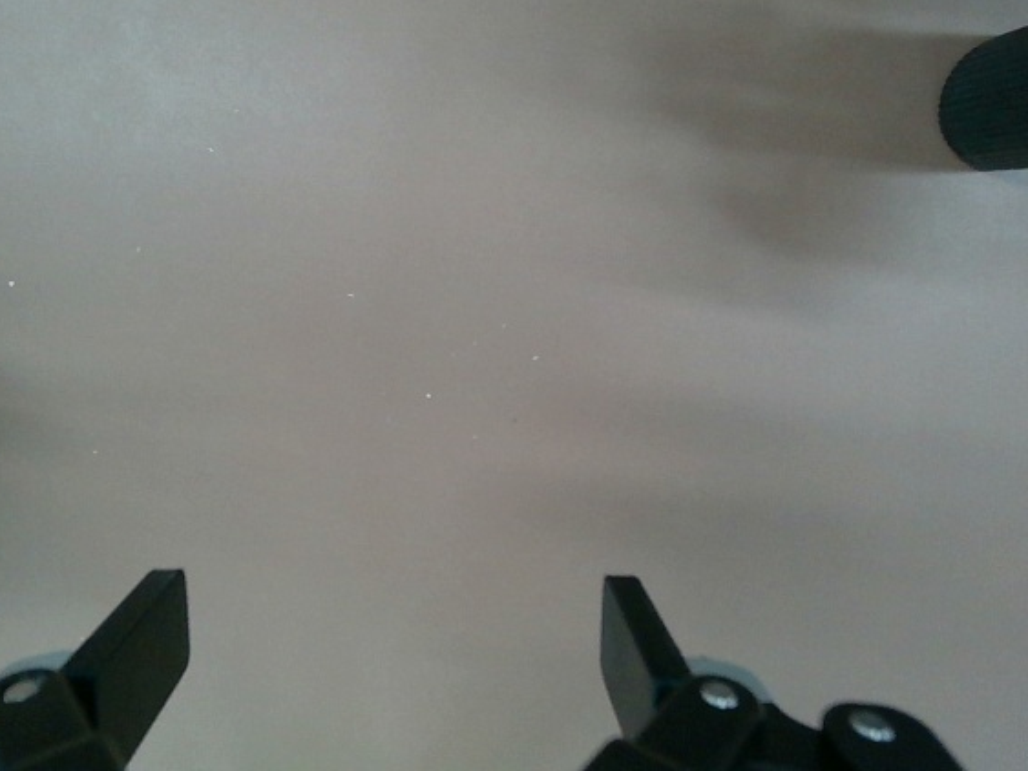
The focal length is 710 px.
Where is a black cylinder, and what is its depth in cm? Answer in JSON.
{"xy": [985, 90], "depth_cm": 45.7}
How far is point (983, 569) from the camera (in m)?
0.573
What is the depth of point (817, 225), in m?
0.527
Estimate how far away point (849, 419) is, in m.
0.552
